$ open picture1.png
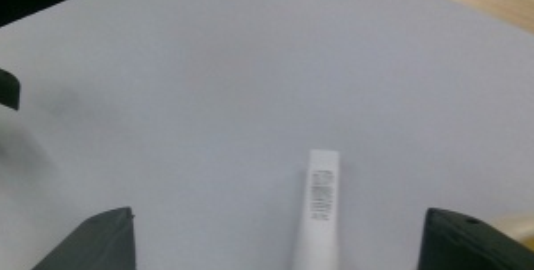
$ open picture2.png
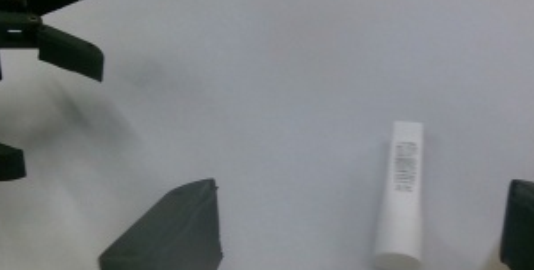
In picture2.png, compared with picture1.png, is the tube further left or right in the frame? right
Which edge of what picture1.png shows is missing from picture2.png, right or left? right
